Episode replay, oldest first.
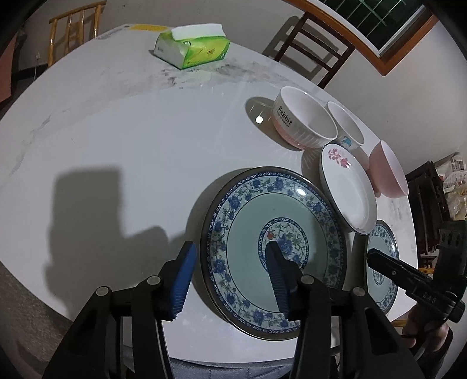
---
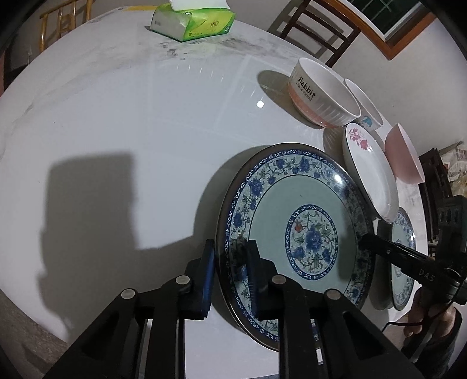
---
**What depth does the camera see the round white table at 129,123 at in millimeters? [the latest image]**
approximately 142 millimetres

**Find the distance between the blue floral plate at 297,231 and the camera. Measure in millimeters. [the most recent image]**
approximately 154 millimetres

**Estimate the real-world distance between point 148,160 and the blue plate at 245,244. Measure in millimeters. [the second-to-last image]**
approximately 140 millimetres

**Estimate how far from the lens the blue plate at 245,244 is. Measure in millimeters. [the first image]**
approximately 179 millimetres

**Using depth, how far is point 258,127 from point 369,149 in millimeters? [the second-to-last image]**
approximately 451 millimetres

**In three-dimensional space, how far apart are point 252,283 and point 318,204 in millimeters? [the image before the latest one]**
approximately 139 millimetres

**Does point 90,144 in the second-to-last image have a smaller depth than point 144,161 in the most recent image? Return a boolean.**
false

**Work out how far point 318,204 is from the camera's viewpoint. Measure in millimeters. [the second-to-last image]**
approximately 229 millimetres

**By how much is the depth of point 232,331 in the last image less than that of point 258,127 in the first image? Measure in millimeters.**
166 millimetres

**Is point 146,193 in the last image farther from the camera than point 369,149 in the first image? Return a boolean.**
false

